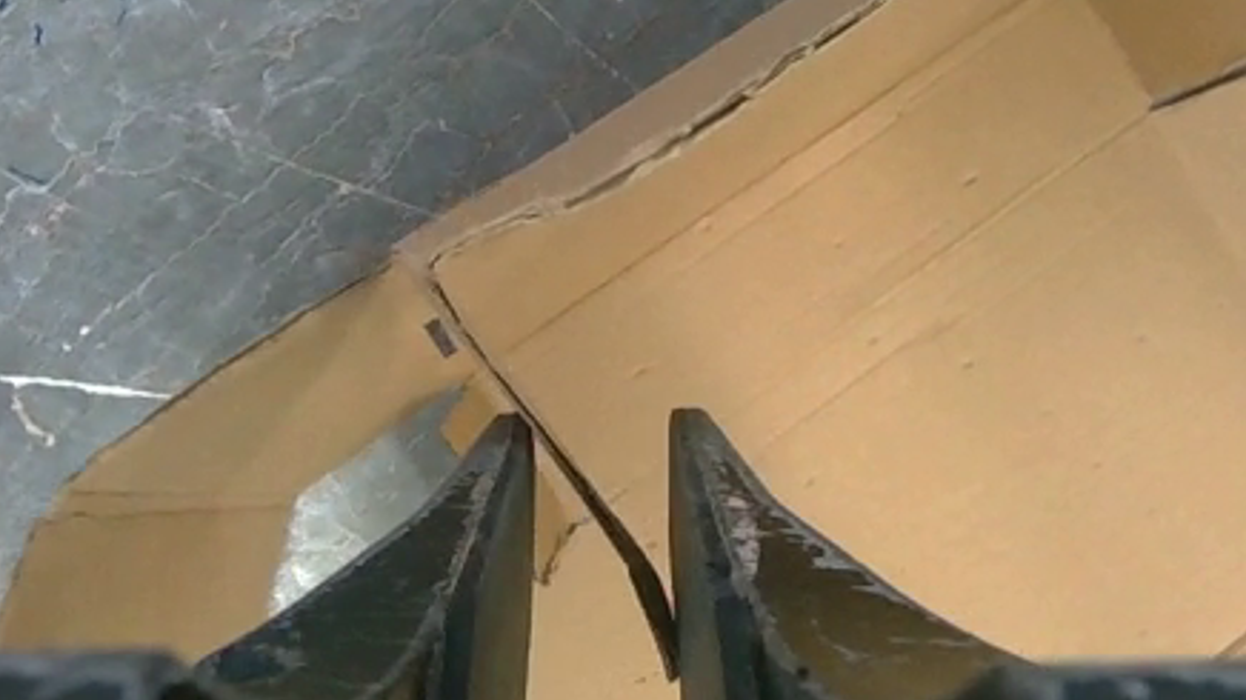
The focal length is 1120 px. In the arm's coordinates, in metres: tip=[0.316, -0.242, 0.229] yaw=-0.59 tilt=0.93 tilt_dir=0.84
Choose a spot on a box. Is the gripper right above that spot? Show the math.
Box: at (1041, 275)
Spot straight below the gripper: (480, 373)
Gap right in the image ≈ 0.193 m
Gap up in the image ≈ 0.030 m
Image right, in the arm's axes = (cos(yaw), sin(yaw)) = (cos(-0.59), sin(-0.59)) = (0.831, -0.556)
Image up, in the arm's axes = (-sin(yaw), cos(yaw)) = (0.556, 0.831)
Move = gap right × image right + gap up × image up = 0.193 × (0.831, -0.556) + 0.030 × (0.556, 0.831) = (0.177, -0.082) m
Goal = tip + move = (0.316, -0.242) + (0.177, -0.082) = (0.493, -0.324) m
Length of the move = √(0.177² + (-0.082)²) = 0.195 m
Lined up (within 0.02 m)? 0.195 ≥ 0.02, so no
